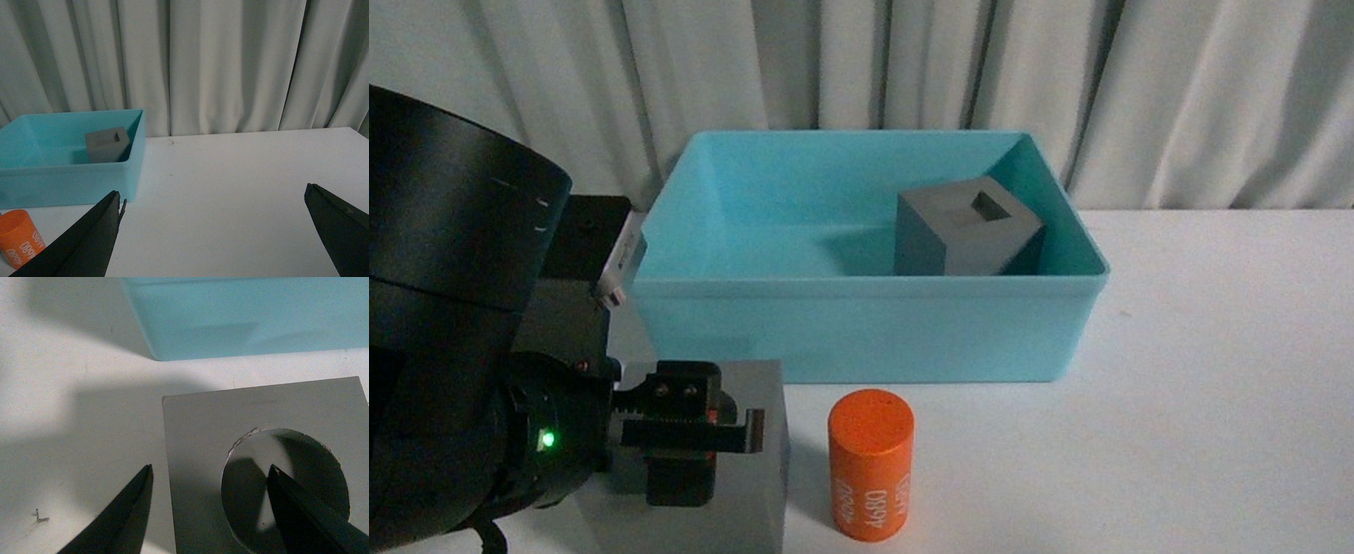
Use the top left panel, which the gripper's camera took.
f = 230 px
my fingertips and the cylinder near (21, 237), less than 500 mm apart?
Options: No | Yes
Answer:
Yes
